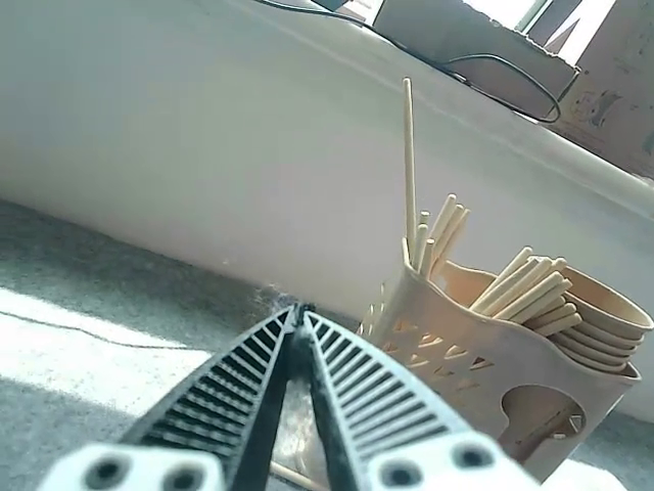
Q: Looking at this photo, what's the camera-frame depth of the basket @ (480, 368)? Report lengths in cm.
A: 26.6
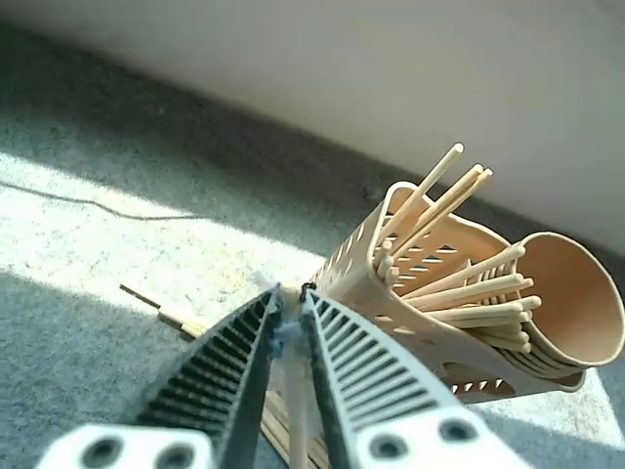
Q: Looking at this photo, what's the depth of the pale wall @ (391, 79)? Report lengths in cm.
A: 39.9
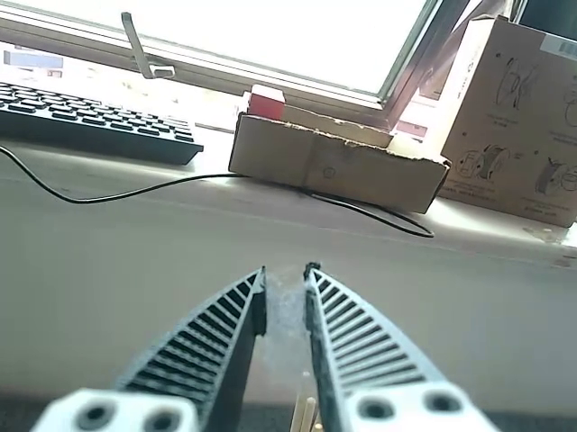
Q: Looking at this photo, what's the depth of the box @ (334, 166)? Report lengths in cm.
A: 34.2
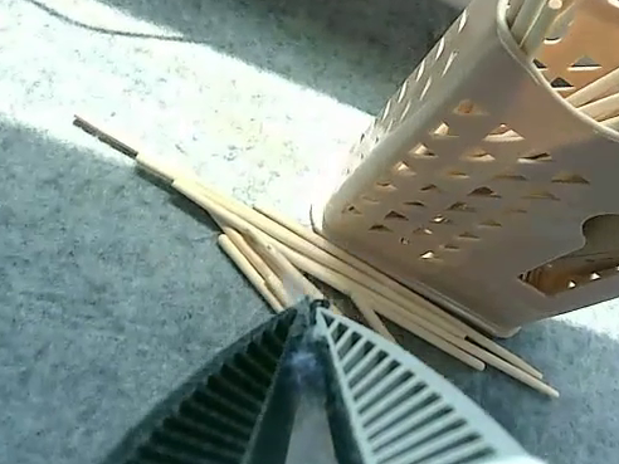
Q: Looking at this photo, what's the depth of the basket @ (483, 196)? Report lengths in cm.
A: 23.6
